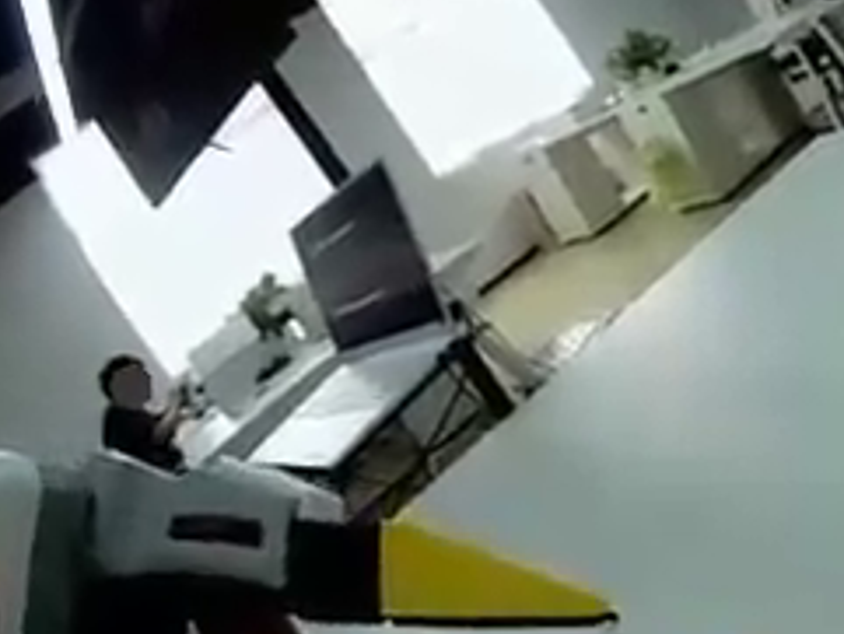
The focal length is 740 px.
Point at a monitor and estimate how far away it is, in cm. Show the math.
Position in the image: (369, 274)
Opposite edges: (335, 194), (393, 333)
Span in pixels = sqrt((393 - 335)^2 + (333 - 194)^2) = 151 px
Physical span: about 21.7 cm
Distance from the camera = focal length * physical span / span in pixels = 740 * 21.7 / 151 = 106.3 cm
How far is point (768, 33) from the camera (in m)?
3.419
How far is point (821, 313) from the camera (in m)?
0.663
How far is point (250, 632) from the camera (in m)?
0.185
